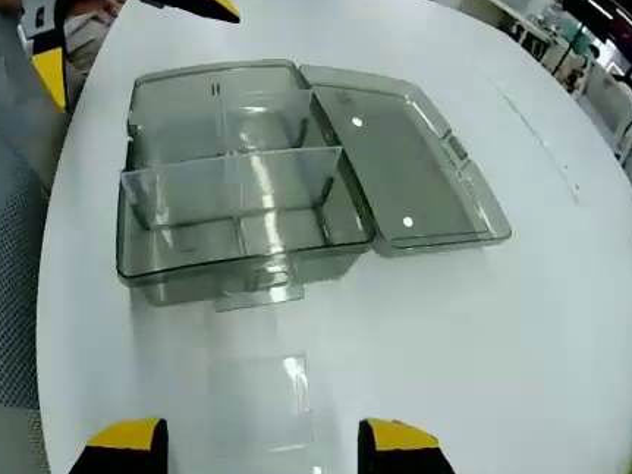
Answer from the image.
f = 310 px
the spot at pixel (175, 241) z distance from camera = 167 mm
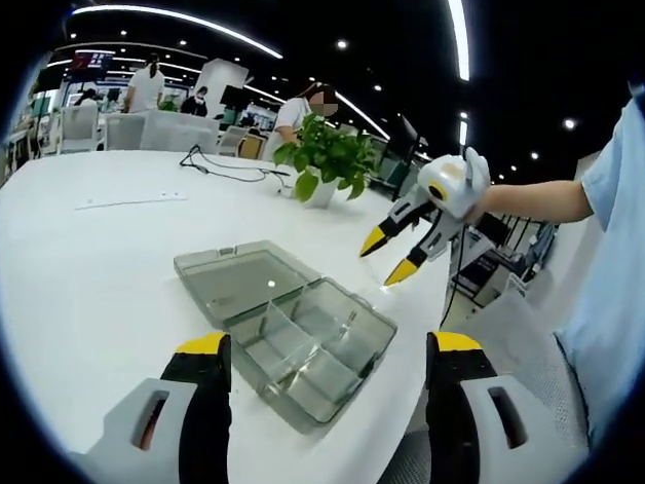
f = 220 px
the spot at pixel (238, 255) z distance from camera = 286 mm
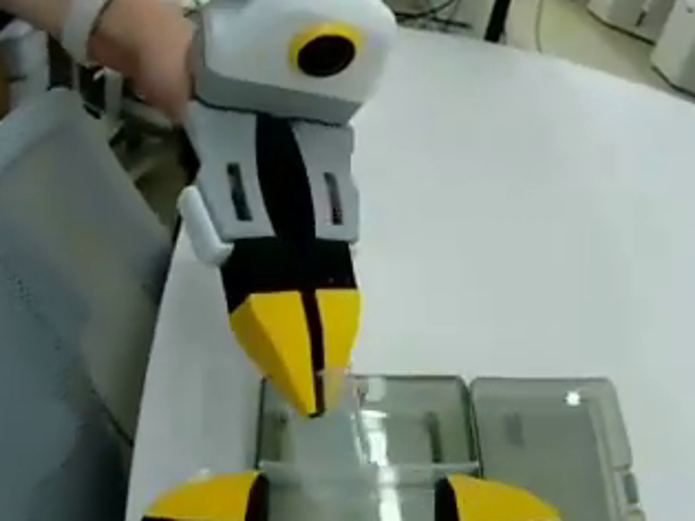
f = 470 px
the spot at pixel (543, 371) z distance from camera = 318 mm
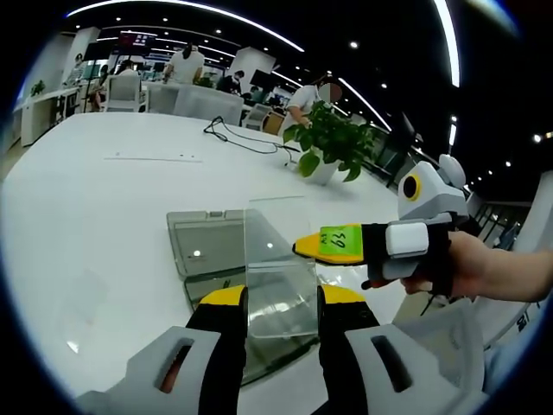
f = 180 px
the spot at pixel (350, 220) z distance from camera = 549 mm
